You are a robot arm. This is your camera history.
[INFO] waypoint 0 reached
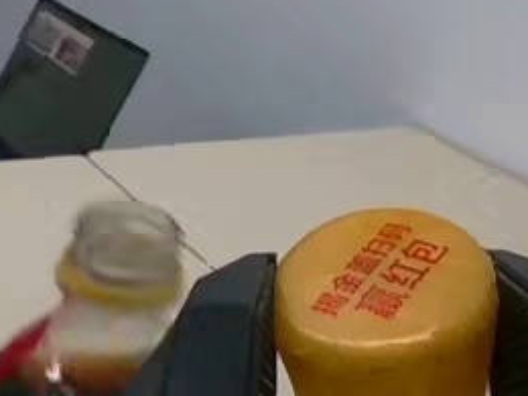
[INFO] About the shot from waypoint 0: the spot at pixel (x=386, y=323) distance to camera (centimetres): 8.7
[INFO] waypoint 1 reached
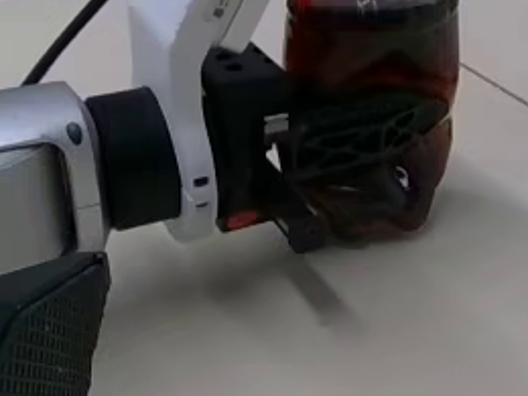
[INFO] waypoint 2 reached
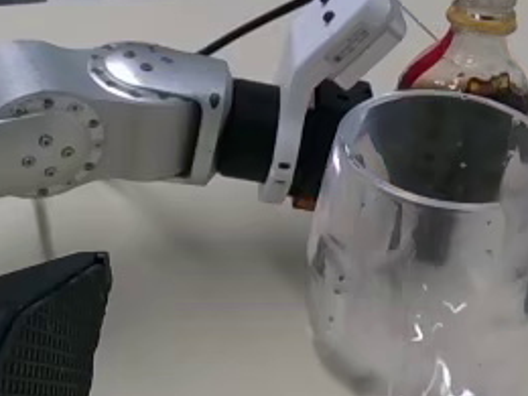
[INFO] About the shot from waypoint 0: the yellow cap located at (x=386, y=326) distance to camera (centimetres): 8.7
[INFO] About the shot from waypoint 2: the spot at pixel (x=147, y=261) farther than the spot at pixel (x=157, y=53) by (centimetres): 7.1
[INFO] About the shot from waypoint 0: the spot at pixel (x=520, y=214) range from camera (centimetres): 77.2
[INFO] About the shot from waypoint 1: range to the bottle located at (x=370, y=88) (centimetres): 30.4
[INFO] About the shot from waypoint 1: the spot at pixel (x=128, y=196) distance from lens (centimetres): 28.0
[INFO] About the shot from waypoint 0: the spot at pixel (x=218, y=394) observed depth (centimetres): 6.9
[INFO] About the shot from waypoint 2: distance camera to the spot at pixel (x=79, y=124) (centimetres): 34.4
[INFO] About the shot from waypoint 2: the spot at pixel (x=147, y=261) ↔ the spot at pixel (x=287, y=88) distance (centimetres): 13.9
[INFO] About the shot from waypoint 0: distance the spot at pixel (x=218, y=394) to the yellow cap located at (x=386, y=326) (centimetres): 2.5
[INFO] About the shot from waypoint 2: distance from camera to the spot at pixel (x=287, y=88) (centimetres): 36.1
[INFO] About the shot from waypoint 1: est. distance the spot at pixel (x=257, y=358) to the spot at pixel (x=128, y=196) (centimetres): 8.1
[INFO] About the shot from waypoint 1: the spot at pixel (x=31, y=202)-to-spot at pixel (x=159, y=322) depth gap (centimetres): 6.5
